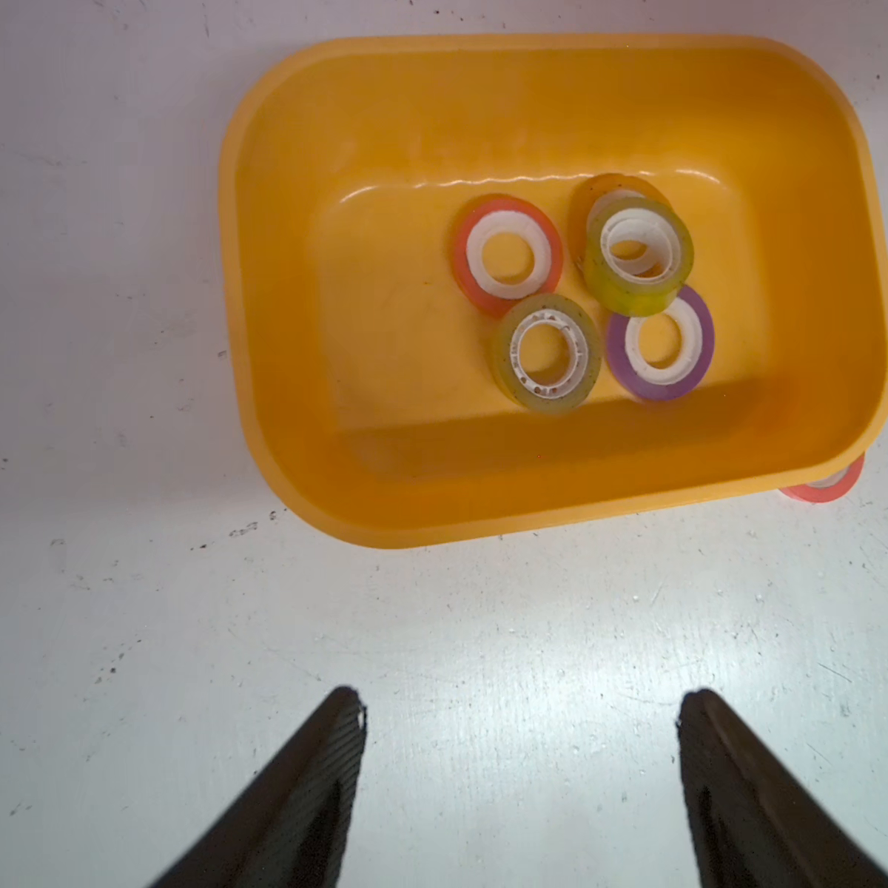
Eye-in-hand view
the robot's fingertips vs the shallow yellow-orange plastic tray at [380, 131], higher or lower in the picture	lower
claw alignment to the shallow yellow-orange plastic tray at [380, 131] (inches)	2 left, 4 up
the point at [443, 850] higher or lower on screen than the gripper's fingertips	lower
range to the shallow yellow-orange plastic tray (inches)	8
